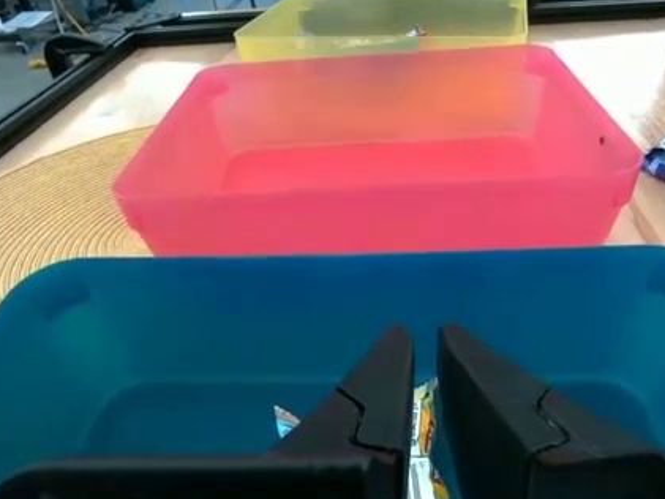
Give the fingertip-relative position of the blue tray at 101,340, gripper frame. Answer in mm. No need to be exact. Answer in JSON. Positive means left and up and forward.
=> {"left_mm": 126, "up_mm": -55, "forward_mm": 94}
